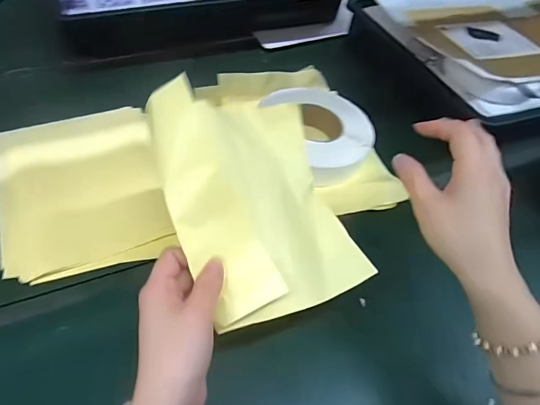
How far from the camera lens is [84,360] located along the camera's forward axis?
35.6cm

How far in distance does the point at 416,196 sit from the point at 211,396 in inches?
15.15

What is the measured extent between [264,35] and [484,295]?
22.84 inches

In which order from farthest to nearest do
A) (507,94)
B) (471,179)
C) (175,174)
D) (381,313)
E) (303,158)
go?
1. (507,94)
2. (381,313)
3. (303,158)
4. (471,179)
5. (175,174)

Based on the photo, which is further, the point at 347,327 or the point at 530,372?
the point at 347,327

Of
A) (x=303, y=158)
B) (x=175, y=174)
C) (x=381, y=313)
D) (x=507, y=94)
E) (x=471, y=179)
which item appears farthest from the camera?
(x=507, y=94)

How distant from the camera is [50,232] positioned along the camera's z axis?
446 millimetres

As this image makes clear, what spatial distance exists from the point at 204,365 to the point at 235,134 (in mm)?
187

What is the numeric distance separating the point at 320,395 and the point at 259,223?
32.8 cm

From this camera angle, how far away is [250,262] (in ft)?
1.005

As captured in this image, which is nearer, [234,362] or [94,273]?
[94,273]

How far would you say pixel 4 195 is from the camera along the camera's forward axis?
0.438 meters

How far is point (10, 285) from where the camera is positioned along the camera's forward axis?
1.253 feet

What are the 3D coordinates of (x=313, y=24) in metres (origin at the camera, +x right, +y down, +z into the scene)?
(0.079, -0.339, 0.750)

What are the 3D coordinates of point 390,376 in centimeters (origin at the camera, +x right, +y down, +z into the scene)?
(14.1, 20.9, 51.0)

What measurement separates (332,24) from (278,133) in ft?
1.619

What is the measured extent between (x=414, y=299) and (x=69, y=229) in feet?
1.431

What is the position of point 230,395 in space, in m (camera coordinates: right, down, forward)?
(-0.056, 0.260, 0.538)

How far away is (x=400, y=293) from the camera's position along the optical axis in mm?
527

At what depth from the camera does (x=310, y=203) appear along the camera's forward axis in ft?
1.251

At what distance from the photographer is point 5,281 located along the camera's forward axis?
1.255 feet

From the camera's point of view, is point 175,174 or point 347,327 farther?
point 347,327

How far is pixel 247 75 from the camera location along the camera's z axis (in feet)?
2.018
